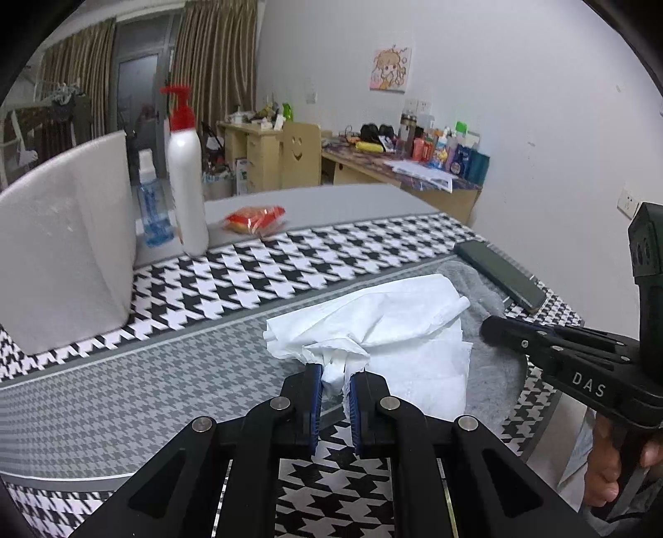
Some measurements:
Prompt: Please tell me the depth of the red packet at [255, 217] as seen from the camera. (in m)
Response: roughly 0.311 metres

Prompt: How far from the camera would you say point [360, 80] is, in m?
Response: roughly 1.260 metres

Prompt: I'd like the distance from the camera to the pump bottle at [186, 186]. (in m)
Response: roughly 0.216 metres

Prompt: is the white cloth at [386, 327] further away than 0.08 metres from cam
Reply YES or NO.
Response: YES

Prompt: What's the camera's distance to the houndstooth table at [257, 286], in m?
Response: roughly 0.245 metres

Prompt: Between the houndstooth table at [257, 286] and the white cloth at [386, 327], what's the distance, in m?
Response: roughly 0.158 metres

